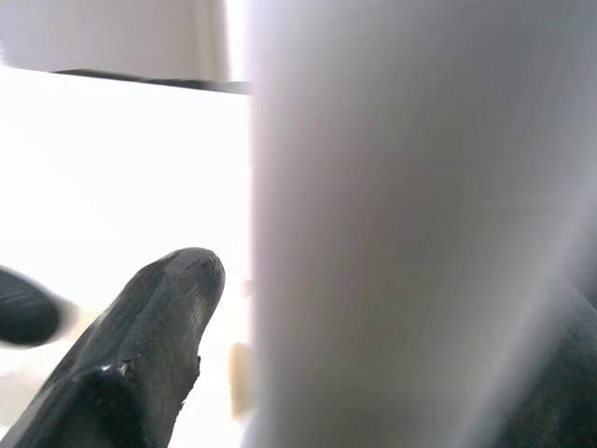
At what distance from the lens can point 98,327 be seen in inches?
2.41

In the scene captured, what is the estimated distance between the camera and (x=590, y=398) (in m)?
0.055

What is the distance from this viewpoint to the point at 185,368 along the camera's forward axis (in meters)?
0.076

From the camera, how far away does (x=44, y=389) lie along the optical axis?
58 millimetres

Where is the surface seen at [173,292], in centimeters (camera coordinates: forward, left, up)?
(7.1, 2.3, -1.4)

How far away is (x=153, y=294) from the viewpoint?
0.067 m

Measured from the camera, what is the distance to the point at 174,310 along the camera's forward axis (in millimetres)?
71

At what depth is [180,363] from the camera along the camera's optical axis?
73 millimetres

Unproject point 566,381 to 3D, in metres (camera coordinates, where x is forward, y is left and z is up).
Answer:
(0.063, -0.045, -0.027)

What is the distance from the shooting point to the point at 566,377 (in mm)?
63

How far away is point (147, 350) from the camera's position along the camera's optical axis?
0.062 metres
